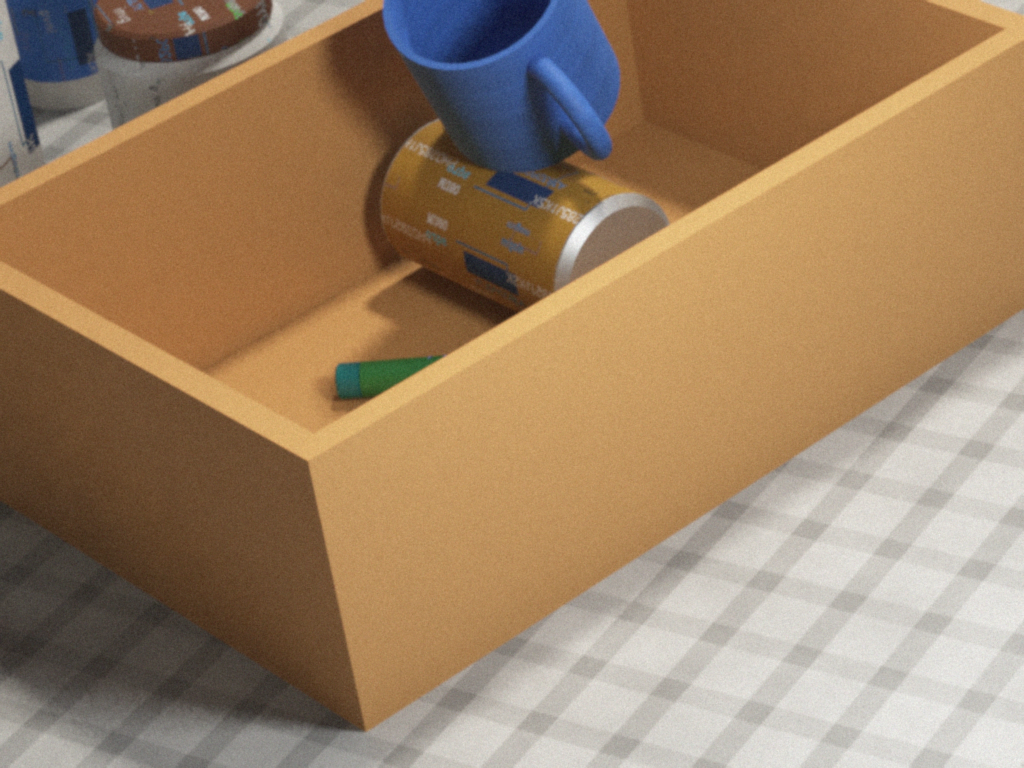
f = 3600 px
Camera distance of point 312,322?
1.55 m
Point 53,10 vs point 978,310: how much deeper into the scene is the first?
0.27 m
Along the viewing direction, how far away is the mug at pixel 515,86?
1.45 m
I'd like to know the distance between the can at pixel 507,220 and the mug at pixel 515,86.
0.06 m
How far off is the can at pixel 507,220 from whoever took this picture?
1.48 m
